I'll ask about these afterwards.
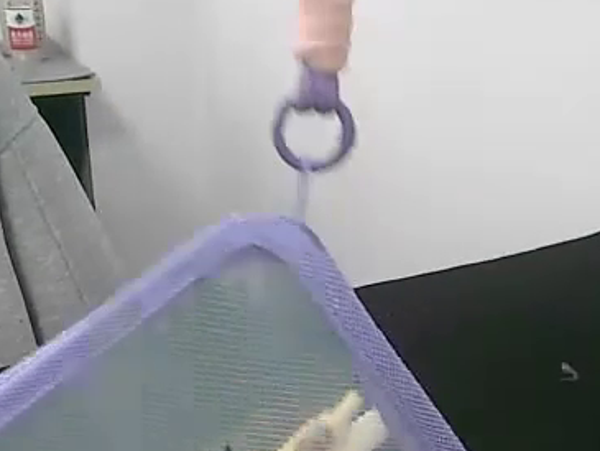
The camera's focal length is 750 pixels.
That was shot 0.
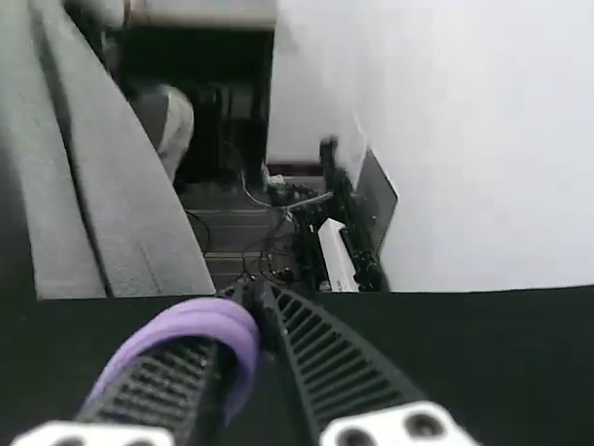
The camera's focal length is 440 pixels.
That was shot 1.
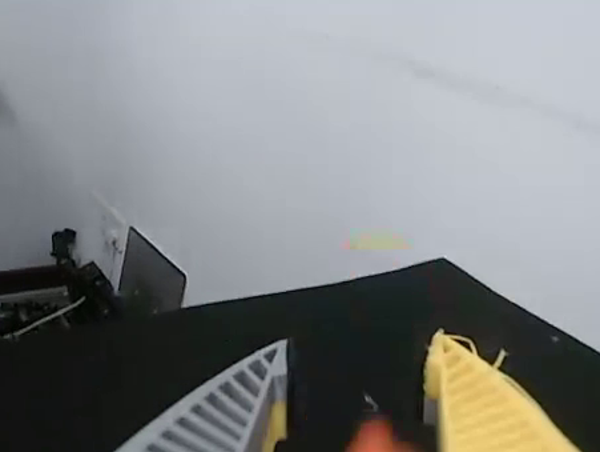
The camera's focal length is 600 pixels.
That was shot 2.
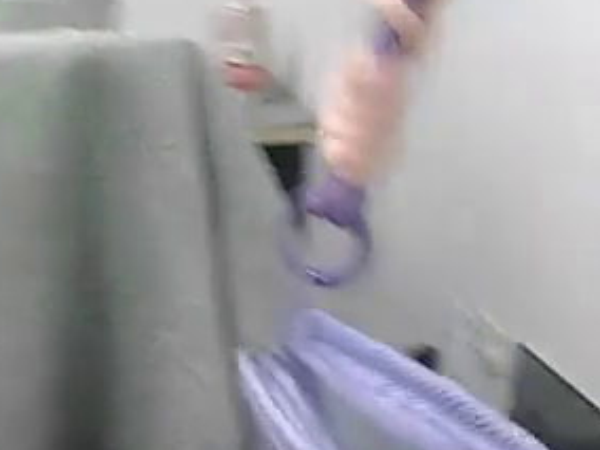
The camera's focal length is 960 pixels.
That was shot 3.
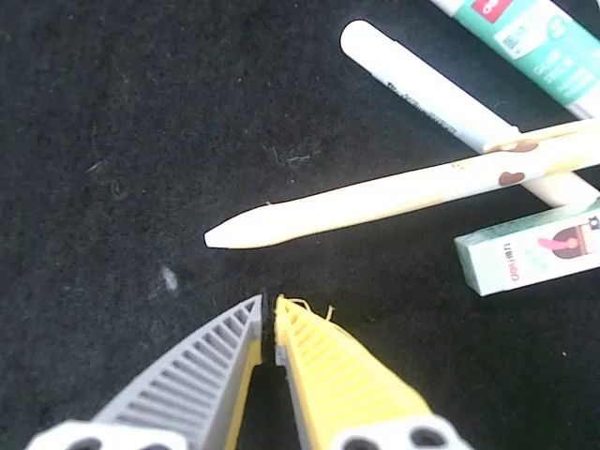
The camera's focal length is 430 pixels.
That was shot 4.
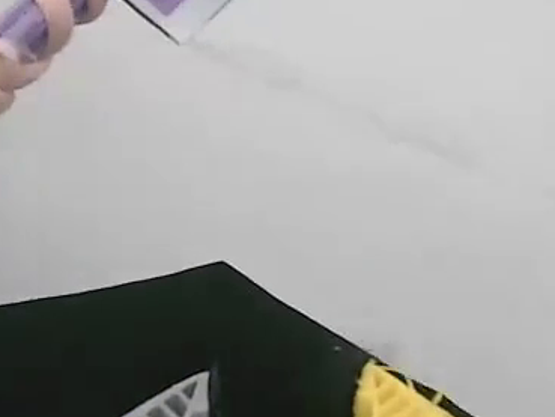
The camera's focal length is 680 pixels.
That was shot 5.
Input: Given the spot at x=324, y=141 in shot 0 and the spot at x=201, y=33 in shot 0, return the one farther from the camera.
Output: the spot at x=201, y=33 in shot 0
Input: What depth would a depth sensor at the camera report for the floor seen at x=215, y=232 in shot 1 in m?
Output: 1.65 meters
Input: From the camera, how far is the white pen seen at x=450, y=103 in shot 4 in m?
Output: 0.15 meters
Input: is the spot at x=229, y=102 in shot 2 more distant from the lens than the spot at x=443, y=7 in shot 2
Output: yes
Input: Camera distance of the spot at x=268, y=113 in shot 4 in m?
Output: 0.16 meters
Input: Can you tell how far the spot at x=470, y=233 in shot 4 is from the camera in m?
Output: 0.16 meters
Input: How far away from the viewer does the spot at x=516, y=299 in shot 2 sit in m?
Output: 0.70 meters
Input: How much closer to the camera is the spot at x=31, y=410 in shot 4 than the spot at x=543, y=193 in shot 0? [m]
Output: 0.79 meters
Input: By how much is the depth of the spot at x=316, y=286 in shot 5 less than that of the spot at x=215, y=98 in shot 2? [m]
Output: 0.51 meters
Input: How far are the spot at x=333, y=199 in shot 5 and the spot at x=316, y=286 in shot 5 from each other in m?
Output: 0.10 meters
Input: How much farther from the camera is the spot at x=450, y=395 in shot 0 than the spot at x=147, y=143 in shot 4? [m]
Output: 0.30 meters
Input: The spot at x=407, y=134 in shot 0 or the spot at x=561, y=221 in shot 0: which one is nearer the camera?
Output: the spot at x=561, y=221 in shot 0
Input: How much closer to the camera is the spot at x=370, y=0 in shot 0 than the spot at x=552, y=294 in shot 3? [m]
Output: 0.33 meters
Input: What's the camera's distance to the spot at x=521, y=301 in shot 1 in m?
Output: 0.45 meters
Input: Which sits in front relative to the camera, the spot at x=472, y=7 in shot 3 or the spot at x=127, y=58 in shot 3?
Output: the spot at x=127, y=58 in shot 3
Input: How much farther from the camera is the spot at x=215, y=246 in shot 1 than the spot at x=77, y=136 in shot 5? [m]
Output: 0.65 meters
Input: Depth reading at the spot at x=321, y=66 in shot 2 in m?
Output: 0.96 meters
